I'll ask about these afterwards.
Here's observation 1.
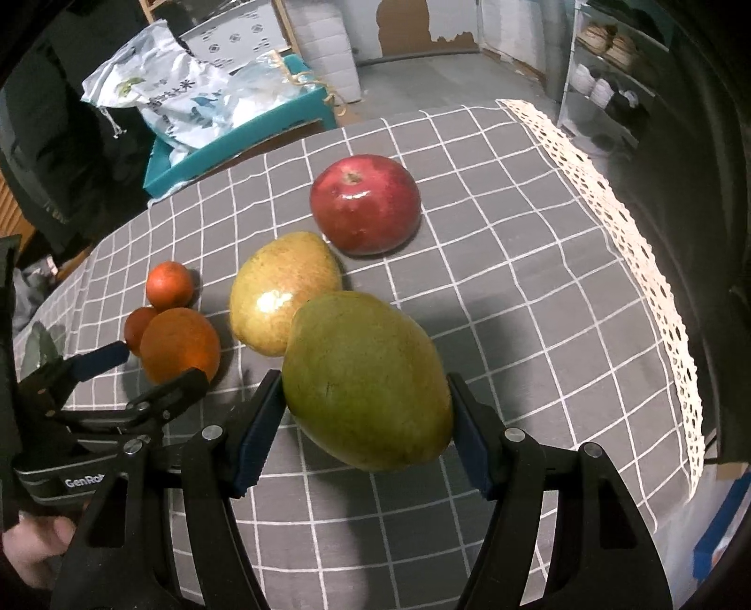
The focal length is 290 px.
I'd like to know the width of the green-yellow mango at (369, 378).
About 0.055 m.
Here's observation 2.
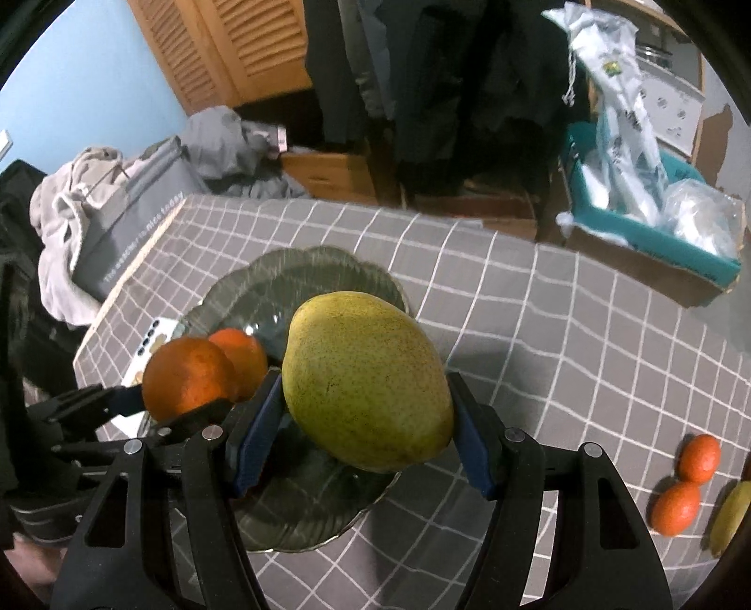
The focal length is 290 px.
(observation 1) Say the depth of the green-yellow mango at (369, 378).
About 0.081 m.
